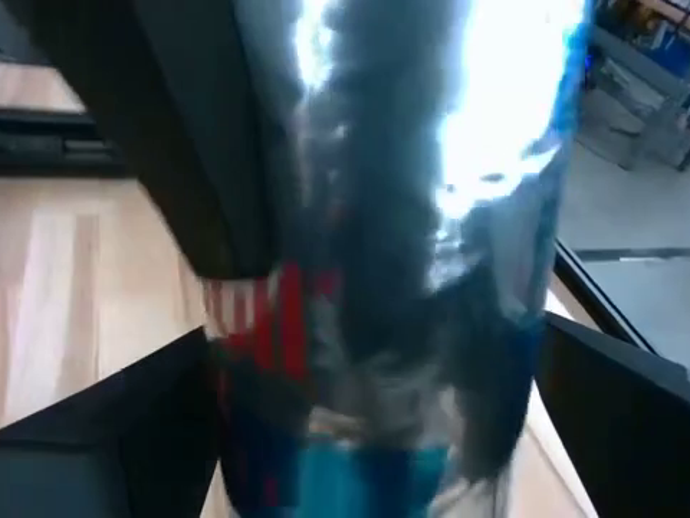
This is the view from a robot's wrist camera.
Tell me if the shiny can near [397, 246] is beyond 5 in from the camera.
Nope.
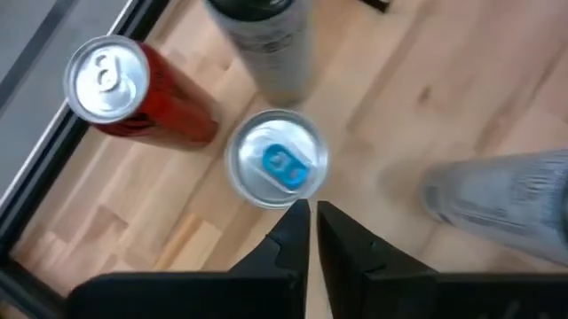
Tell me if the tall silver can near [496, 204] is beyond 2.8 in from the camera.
Yep.
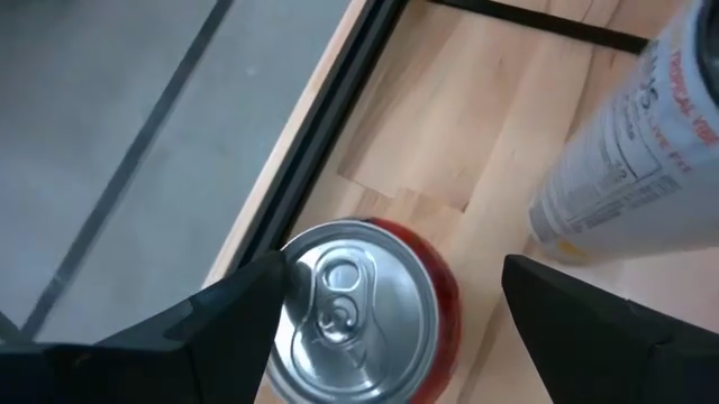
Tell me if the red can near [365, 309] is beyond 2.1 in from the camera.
Yep.
